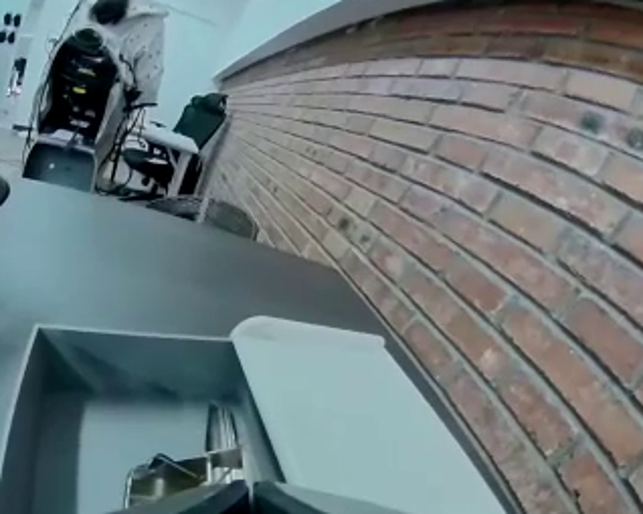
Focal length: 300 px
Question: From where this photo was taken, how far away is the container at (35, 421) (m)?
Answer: I'd estimate 0.097m.

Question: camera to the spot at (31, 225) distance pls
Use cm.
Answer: About 27.3cm from the camera.

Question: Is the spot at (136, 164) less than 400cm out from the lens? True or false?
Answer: true

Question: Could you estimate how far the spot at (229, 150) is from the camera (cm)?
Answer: About 209.1cm from the camera.

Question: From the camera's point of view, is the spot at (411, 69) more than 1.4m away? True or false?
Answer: false

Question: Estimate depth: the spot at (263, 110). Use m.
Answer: Maybe 1.654m.

